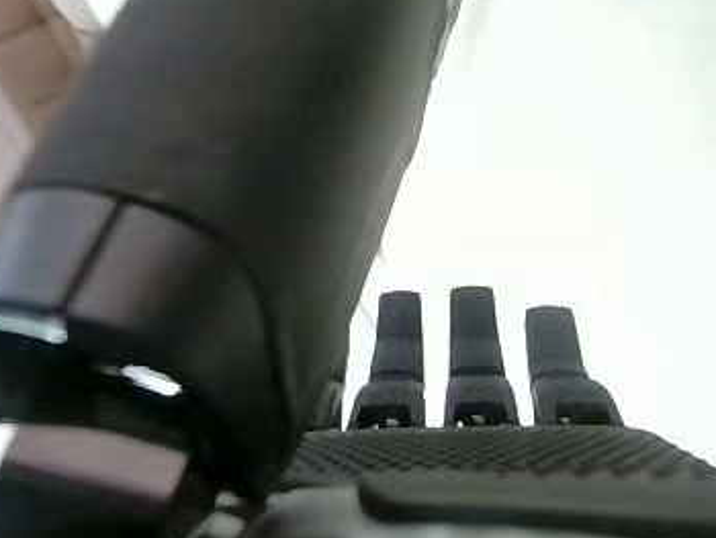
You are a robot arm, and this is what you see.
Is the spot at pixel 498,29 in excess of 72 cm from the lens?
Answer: no
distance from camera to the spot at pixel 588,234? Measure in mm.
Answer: The depth is 358 mm.
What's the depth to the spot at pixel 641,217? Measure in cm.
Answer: I'd say 32.6 cm.
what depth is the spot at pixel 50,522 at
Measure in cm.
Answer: 5.1 cm, roughly.
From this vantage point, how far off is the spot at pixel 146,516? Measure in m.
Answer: The camera is 0.050 m from the spot at pixel 146,516.
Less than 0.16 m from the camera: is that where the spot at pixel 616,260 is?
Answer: no
